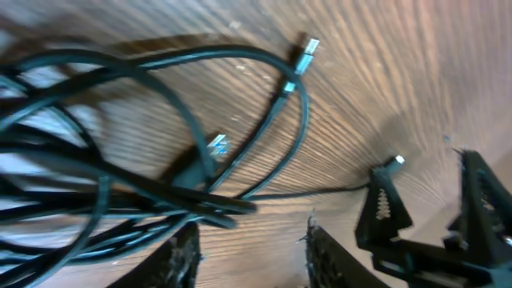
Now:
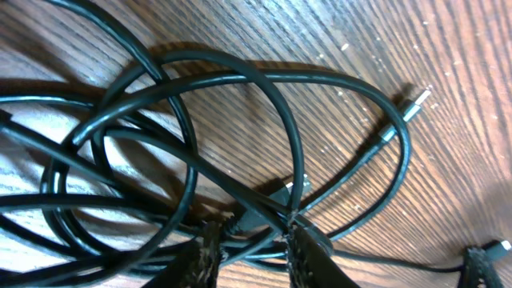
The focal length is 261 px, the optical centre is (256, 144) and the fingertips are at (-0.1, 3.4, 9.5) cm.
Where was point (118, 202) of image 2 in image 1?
[35, 210]
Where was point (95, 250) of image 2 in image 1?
[25, 256]
